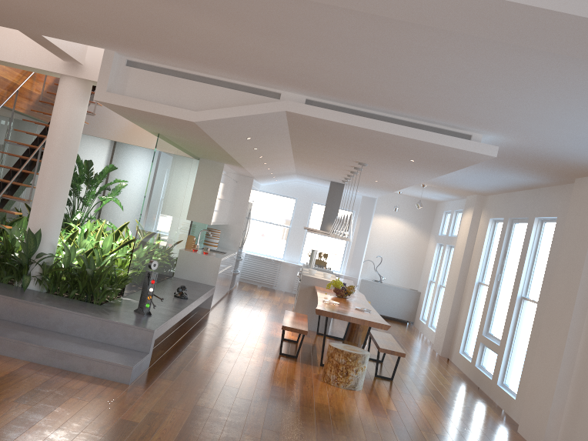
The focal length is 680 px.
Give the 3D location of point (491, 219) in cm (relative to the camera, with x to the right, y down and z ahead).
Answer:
(304, -1, 1056)

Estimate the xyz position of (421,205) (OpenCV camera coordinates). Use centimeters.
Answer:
(214, -26, 1151)

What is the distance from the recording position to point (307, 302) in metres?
10.8

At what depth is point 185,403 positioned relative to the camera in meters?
5.51

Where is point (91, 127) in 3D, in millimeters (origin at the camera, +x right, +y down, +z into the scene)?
(-3329, -1533, 11205)

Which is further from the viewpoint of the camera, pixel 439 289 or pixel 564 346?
pixel 439 289

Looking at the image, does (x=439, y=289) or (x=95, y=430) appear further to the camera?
(x=439, y=289)

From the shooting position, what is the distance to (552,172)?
7.05 metres

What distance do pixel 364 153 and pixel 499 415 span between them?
333cm

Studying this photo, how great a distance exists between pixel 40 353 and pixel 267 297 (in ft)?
27.2

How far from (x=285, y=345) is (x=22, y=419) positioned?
4.95m

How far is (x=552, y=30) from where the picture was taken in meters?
2.79

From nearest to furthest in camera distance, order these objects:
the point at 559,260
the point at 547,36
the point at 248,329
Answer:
1. the point at 547,36
2. the point at 559,260
3. the point at 248,329

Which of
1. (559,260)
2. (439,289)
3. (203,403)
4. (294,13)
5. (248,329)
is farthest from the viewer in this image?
(439,289)

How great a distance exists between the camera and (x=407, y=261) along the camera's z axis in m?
15.1

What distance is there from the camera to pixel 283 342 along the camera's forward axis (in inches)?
361

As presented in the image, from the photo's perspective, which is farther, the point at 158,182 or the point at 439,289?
the point at 439,289

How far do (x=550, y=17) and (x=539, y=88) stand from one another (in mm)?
1409

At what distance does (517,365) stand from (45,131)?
6851mm

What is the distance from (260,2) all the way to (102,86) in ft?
8.69

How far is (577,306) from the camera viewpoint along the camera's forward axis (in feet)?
21.2

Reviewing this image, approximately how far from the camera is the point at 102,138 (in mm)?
11198

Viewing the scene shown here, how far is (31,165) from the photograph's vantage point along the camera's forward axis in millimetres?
8757
